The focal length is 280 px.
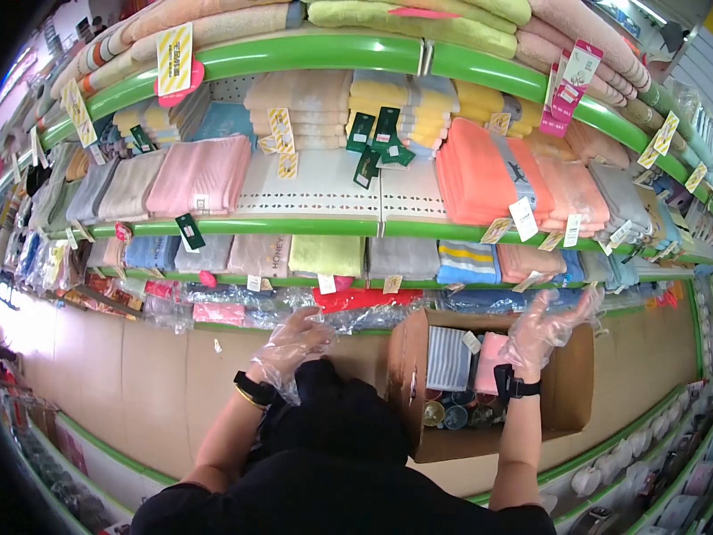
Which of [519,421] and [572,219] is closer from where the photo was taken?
[519,421]

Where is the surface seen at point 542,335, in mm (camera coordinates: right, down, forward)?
(266, 102, 323)

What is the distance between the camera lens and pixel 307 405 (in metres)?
0.461

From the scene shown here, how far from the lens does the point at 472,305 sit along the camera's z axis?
96.3cm

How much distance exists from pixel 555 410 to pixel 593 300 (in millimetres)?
518

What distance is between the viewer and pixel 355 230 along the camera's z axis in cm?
47.9

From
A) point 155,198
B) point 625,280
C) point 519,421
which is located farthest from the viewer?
point 625,280

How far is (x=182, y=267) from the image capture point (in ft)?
2.246

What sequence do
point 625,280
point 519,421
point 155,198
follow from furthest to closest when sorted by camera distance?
point 625,280 > point 155,198 > point 519,421

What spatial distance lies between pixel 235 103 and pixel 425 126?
0.467 meters

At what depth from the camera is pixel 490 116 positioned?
398 millimetres

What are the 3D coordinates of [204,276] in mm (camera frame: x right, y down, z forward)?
(-447, 29, 718)

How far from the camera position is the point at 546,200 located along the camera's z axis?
1.269 ft

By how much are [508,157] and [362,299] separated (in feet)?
2.149

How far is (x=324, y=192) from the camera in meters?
0.490

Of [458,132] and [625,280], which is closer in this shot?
[458,132]

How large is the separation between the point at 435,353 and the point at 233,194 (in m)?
0.734

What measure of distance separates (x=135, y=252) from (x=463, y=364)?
3.564 ft

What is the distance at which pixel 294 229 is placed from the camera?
48.2cm

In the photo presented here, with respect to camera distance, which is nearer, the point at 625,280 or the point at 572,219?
the point at 572,219

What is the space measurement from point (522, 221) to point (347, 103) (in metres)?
0.353

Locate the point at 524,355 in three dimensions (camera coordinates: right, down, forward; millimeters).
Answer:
(249, 135, 343)

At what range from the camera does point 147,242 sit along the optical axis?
26.47 inches
